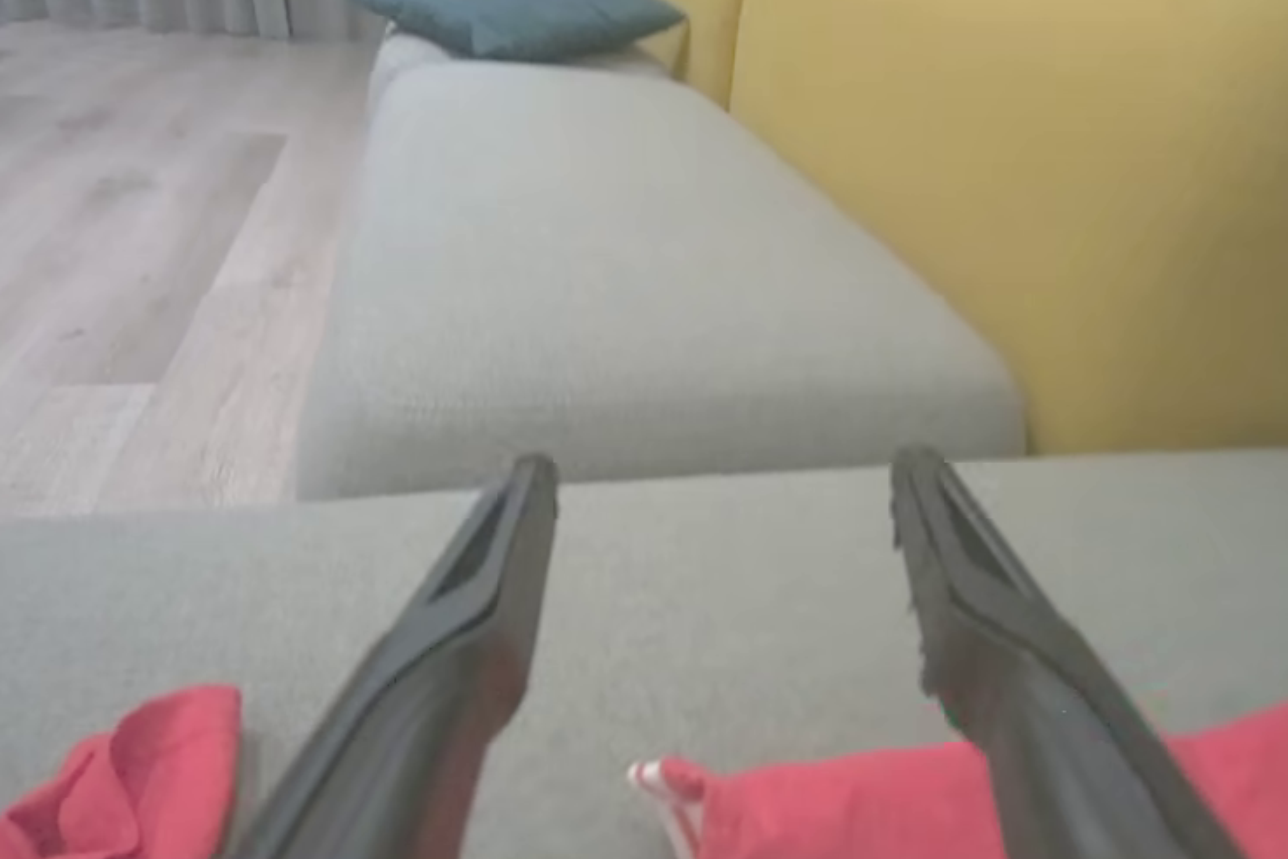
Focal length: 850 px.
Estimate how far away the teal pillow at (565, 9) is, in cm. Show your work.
Actual span ≈ 59.7 cm
Endpoints: (367, 9), (679, 9)
Span in pixels = 679 - 367 = 312 px
Distance = focal length * actual span / span in pixels = 850 * 59.7 / 312 = 162.6 cm
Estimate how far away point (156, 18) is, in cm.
304.5
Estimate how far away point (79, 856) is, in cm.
21.5
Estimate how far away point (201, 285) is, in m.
1.370
